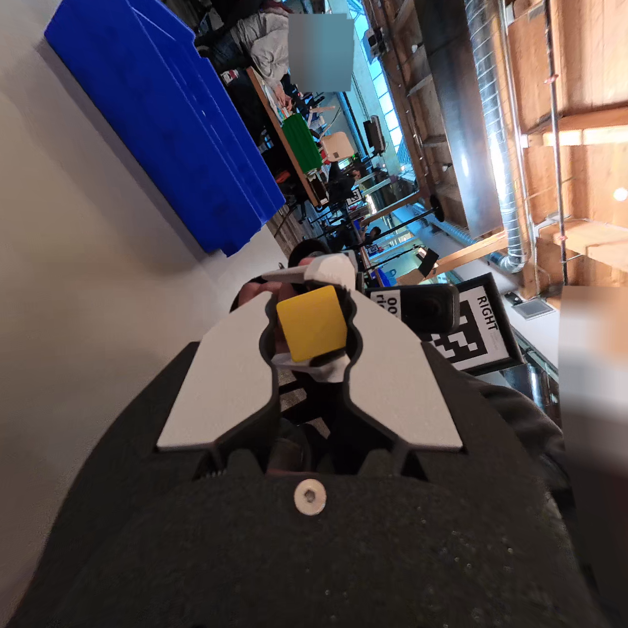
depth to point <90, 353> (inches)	8
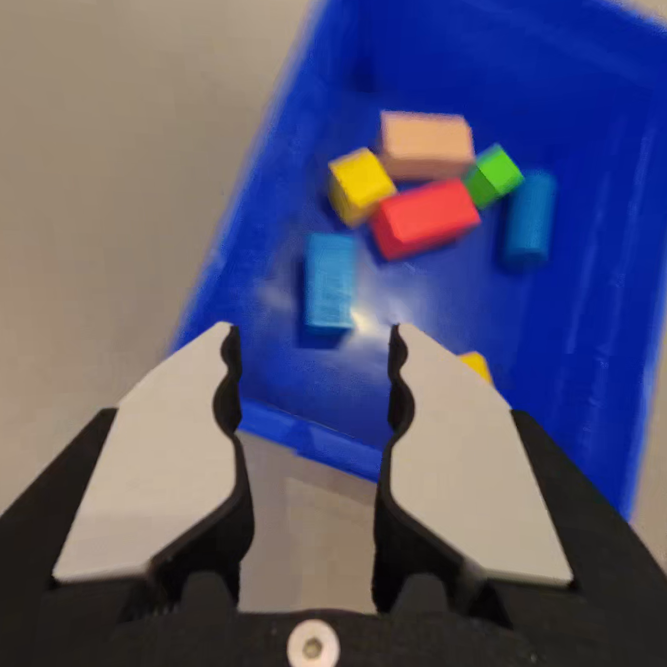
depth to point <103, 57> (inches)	12
